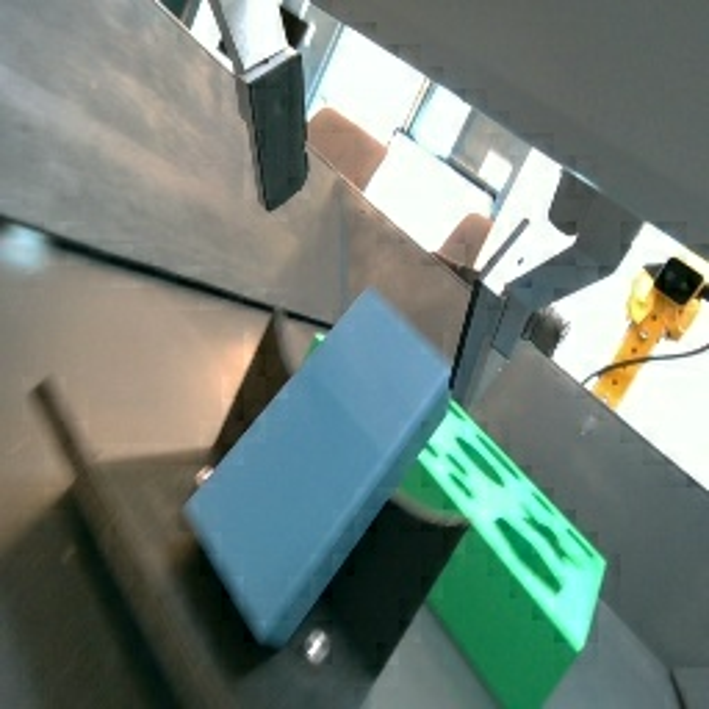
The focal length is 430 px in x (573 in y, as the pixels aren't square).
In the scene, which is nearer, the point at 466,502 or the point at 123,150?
the point at 466,502

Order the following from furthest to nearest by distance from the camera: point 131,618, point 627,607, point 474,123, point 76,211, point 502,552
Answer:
point 474,123, point 627,607, point 76,211, point 502,552, point 131,618

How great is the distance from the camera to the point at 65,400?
0.20 m

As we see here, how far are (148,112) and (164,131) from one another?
0.02m

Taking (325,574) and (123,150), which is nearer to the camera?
(325,574)

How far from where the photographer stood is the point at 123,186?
1.120 feet

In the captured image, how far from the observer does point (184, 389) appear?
27.0 cm

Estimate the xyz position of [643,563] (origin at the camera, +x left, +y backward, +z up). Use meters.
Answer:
(-0.341, -0.491, -0.180)

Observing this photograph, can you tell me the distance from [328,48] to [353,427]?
13.321 feet

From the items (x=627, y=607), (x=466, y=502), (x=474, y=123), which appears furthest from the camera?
(x=474, y=123)

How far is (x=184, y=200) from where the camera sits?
39.7 cm

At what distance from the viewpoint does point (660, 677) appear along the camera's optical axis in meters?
0.44

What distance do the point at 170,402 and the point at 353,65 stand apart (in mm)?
3855

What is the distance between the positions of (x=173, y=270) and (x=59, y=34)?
14.8 centimetres

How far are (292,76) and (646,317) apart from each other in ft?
1.96

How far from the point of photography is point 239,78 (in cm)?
13.6

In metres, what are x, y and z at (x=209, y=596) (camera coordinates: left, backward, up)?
(0.052, -0.162, -0.069)

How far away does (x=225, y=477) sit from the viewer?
16.3 cm

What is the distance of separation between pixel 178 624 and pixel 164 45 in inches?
15.95

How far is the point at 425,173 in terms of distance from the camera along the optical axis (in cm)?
310.5

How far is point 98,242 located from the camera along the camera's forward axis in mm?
315

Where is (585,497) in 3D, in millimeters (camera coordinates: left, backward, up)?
(-293, -525, -131)

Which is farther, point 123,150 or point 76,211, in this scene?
point 123,150
